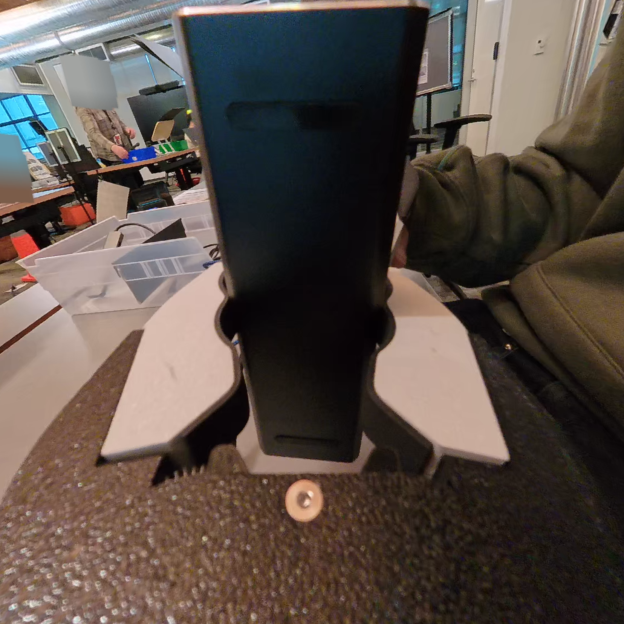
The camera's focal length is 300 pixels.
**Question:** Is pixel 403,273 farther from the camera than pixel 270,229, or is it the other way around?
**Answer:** pixel 403,273

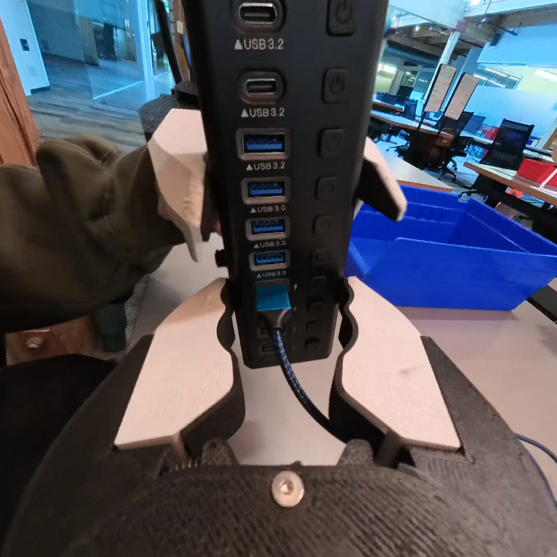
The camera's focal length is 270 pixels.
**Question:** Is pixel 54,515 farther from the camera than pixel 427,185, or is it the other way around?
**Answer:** pixel 427,185

